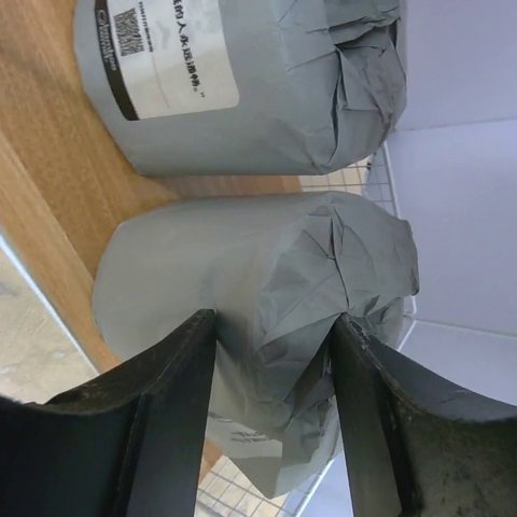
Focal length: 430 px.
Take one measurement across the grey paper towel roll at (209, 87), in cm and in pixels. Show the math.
Real size: about 13.9 cm
Edges: (84, 87), (404, 87)
Apparent size = 404 - 84 = 320 px
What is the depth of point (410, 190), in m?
0.440
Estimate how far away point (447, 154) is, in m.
0.433
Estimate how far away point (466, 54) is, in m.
0.358
